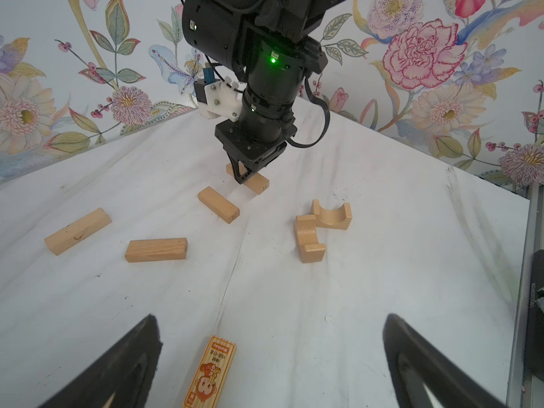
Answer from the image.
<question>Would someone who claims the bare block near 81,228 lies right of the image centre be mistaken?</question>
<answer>yes</answer>
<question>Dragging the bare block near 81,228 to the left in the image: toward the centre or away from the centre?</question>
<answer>away from the centre</answer>
